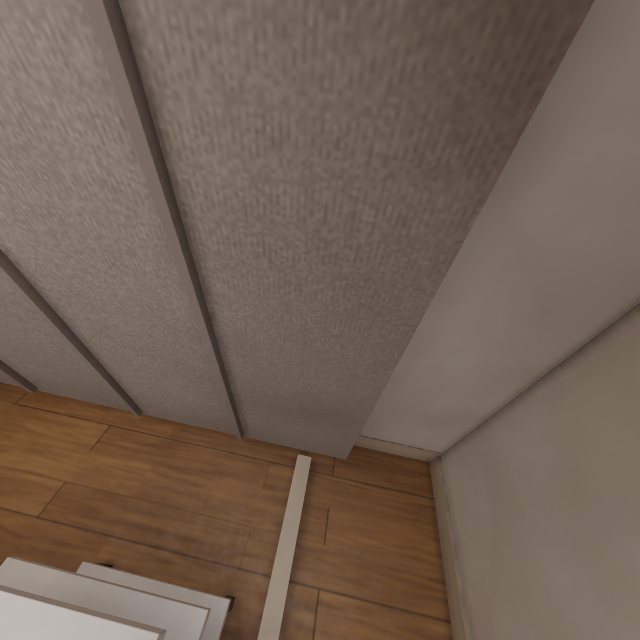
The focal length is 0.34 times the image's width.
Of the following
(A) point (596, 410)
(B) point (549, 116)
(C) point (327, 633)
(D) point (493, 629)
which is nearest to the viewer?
(B) point (549, 116)

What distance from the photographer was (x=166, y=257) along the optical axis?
24.53 inches

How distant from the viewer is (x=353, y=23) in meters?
0.314

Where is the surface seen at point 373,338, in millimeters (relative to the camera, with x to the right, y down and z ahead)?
(150, 52, 693)

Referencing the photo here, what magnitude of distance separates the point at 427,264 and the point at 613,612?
3.015 ft

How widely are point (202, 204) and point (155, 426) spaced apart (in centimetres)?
154.7

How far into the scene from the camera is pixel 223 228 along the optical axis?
0.541 m

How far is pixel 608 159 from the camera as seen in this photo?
1.520ft

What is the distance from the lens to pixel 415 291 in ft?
1.858

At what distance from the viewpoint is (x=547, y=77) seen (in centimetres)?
31.7

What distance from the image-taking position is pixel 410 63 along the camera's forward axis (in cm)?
32.9

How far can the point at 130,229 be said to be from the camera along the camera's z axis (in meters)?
0.584

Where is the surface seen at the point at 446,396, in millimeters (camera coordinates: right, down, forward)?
(539, 326, 1054)

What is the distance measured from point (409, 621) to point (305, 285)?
1.511 m

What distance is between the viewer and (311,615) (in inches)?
41.22

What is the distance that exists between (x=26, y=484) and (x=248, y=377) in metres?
1.398

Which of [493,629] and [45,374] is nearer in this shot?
[493,629]

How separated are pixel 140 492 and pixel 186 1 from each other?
1.791 meters

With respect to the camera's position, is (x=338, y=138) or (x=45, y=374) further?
(x=45, y=374)

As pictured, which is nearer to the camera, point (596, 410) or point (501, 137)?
point (501, 137)

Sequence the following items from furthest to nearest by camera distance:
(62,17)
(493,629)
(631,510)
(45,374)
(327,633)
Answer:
(45,374), (327,633), (493,629), (631,510), (62,17)

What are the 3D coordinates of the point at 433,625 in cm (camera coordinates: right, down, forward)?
(48.7, 131.0, 106.1)

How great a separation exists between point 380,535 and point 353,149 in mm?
1635
